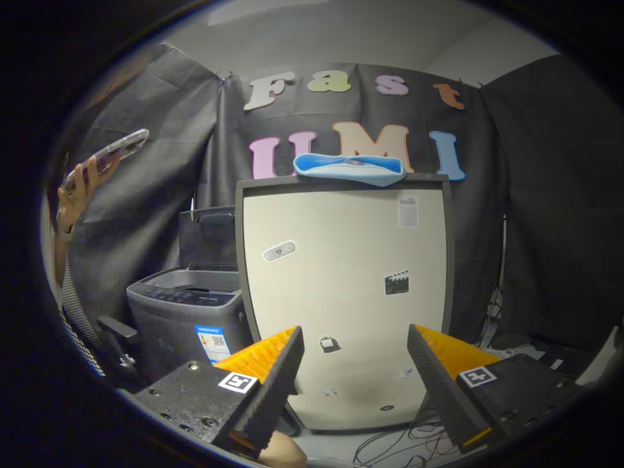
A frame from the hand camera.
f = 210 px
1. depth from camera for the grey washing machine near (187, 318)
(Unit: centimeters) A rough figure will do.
Approximately 32 cm.
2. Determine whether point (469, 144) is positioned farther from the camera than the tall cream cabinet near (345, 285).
Yes.
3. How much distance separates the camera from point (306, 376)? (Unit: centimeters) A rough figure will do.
Approximately 31 cm.
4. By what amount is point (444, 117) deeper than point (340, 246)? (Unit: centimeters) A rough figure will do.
Approximately 41 cm.
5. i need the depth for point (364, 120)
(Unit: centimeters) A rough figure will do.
Approximately 77 cm.
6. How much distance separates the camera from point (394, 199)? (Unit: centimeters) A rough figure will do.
Approximately 31 cm.
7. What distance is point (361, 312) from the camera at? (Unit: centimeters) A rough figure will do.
Approximately 31 cm.
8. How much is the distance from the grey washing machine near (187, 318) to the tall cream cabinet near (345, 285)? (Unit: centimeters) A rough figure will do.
Approximately 30 cm.
